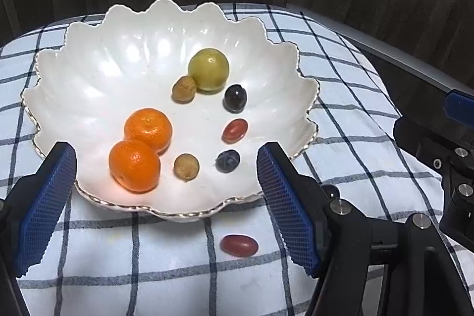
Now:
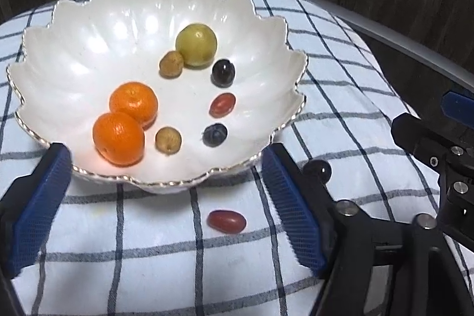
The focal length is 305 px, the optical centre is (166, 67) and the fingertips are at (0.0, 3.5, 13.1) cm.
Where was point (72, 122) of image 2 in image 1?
[86, 147]
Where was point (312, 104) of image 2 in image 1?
[321, 129]
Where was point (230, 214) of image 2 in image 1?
[243, 239]
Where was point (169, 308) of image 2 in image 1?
out of view
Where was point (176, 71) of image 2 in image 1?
[189, 96]
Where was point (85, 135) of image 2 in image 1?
[100, 160]
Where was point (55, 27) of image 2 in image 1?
[68, 50]
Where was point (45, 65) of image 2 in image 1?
[59, 89]
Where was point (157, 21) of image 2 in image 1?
[169, 44]
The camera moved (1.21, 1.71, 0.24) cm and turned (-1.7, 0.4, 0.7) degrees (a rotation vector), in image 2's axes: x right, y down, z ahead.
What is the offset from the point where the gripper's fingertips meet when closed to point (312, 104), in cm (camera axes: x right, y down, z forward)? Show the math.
Same point in image 1: (321, 129)
Lens distortion: too large to triangulate
Depth ~ 30.6 cm
Right of the camera ~ 16.0 cm
Down from the camera ~ 4.1 cm
From the fingertips = (right, down, depth) - fingertips = (16.0, 4.1, 30.6) - (0.0, 3.5, 13.1) = (16.0, 0.6, 17.5) cm
Between the fingers? no
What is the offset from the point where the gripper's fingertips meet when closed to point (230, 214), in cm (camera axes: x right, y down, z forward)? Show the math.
Same point in image 1: (243, 239)
Lens distortion: too large to triangulate
Depth ~ 21.0 cm
Right of the camera ~ 4.9 cm
Down from the camera ~ 11.2 cm
From the fingertips = (right, down, depth) - fingertips = (4.9, 11.2, 21.0) - (0.0, 3.5, 13.1) = (4.9, 7.7, 7.9) cm
Between the fingers? no
